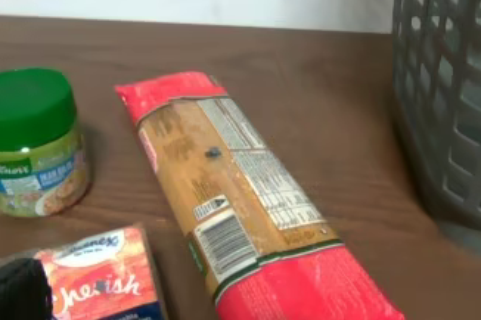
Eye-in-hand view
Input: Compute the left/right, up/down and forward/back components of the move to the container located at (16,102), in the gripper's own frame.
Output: Left 15.9 cm, down 4.7 cm, forward 19.4 cm.
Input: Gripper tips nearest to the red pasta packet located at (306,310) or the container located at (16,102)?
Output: The red pasta packet.
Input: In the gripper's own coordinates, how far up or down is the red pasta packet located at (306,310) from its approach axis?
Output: Down 12.1 cm.
